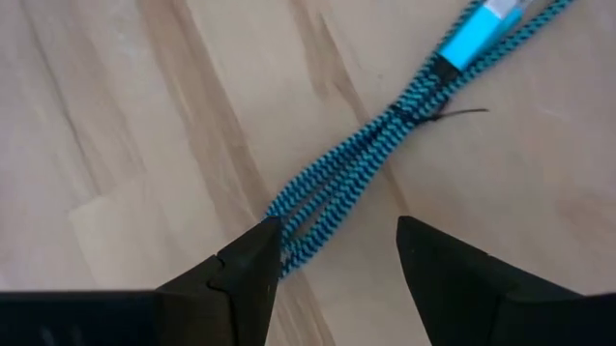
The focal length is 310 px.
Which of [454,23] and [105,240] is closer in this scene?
[454,23]

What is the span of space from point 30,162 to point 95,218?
43 mm

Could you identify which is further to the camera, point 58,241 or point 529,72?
point 58,241

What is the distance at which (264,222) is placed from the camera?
9.9 cm

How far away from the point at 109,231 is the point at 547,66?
189 millimetres

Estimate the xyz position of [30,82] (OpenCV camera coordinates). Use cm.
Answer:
(-12.9, -4.2, 14.5)

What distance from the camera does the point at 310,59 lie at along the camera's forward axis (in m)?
0.12

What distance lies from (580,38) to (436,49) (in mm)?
48

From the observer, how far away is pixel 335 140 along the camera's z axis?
12.3 cm

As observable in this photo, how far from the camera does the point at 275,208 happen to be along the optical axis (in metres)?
0.12

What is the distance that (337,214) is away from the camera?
0.12m

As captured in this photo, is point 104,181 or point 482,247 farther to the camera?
point 104,181

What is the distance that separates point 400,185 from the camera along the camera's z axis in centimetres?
11.9

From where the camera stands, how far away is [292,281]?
128mm

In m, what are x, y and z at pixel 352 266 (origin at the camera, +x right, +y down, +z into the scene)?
(0.018, 0.037, 0.124)

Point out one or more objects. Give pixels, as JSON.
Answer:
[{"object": "teal-and-black braided cable", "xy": [366, 158]}]

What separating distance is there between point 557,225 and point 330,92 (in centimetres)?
9.6

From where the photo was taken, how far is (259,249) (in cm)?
7.8
